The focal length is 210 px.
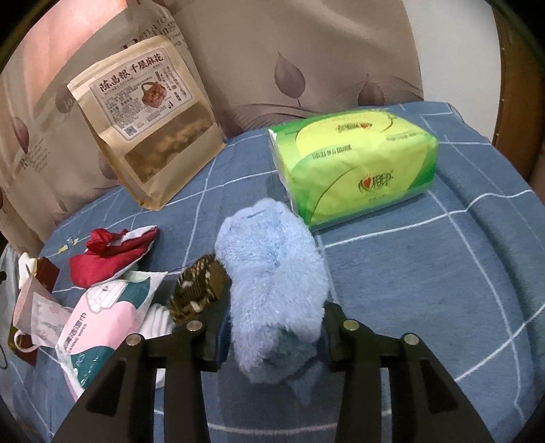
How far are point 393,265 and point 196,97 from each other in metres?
0.346

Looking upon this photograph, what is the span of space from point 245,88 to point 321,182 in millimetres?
291

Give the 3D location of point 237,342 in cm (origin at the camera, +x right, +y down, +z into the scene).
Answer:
(-1.3, 4.3, 7.3)

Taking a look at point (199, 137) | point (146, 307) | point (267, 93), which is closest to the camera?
point (146, 307)

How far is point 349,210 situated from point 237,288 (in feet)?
0.353

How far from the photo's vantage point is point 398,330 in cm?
10.3

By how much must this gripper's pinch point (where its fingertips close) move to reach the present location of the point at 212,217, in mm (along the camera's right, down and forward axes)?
(-65, -52, 91)

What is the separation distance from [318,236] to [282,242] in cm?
7.2

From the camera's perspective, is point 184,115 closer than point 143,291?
No

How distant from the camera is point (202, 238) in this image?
20.2 centimetres

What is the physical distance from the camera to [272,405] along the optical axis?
93 millimetres

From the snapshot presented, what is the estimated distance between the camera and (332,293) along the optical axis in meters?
0.134

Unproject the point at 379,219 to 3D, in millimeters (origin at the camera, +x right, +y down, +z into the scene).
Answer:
(92, -10, 161)

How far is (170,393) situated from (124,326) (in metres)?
0.102

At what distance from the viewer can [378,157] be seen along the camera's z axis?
12.9 cm

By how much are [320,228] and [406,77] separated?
387 mm

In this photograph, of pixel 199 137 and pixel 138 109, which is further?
pixel 199 137

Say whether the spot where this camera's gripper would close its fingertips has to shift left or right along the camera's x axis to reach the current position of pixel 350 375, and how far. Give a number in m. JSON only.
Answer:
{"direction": "right", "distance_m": 0.024}

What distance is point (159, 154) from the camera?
0.246 m

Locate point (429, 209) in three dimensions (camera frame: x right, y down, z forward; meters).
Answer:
(0.145, -0.020, 0.152)

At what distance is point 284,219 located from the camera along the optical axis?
0.115 meters

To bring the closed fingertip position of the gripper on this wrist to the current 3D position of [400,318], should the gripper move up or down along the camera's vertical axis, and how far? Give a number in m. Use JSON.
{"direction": "down", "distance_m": 0.019}

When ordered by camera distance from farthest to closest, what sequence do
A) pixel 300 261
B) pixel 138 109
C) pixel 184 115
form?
1. pixel 184 115
2. pixel 138 109
3. pixel 300 261

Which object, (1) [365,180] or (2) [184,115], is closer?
(1) [365,180]

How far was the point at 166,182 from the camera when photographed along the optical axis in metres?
0.265

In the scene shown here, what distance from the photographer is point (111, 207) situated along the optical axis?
13.47 inches

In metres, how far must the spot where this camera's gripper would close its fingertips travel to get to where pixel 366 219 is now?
0.098
